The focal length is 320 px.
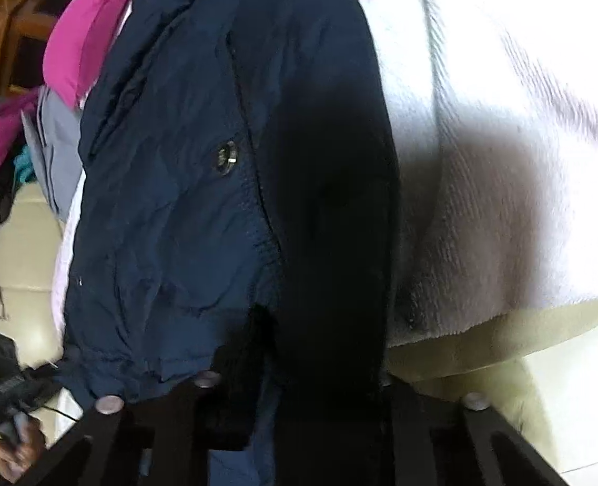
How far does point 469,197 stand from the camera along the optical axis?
83 mm

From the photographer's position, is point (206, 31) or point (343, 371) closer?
point (343, 371)

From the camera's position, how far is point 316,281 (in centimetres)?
10.3

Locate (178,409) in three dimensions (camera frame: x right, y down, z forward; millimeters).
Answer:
(-30, 42, 70)

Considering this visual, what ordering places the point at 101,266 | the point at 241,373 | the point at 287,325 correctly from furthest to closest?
1. the point at 101,266
2. the point at 287,325
3. the point at 241,373

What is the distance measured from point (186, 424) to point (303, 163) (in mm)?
90

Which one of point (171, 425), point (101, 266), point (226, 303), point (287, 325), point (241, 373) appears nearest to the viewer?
point (171, 425)

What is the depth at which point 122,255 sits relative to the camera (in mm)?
197

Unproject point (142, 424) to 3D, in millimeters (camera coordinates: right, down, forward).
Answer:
(-40, 47, 67)

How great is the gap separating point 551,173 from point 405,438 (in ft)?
0.272

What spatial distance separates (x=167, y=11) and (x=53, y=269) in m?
0.779

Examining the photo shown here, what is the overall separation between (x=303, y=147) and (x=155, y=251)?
0.106 meters

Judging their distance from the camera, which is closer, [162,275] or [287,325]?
[287,325]

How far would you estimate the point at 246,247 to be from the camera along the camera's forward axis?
0.130 meters

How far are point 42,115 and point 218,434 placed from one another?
104.0cm

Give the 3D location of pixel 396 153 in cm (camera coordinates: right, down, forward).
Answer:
(3.1, -2.8, 9.7)

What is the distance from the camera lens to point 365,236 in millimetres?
95

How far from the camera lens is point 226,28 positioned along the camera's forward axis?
0.457 feet

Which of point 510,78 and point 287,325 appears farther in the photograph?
point 287,325

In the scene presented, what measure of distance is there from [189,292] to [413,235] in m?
0.106

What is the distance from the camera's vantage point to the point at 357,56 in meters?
0.104

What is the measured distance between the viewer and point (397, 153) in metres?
0.098

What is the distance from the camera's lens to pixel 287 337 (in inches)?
4.25
